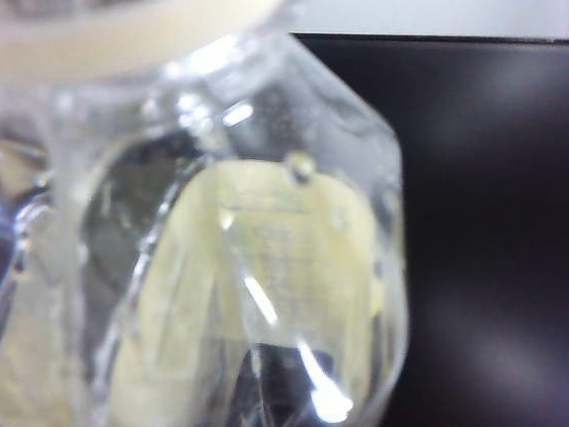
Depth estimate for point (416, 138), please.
About 218 mm
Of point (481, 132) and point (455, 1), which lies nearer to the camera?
Point (481, 132)
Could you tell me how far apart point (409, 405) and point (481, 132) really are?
About 133 mm
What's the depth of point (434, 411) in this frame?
About 214 mm
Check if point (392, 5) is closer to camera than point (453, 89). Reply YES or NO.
NO
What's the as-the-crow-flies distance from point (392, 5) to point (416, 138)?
About 161 mm
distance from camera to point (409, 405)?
About 216 mm
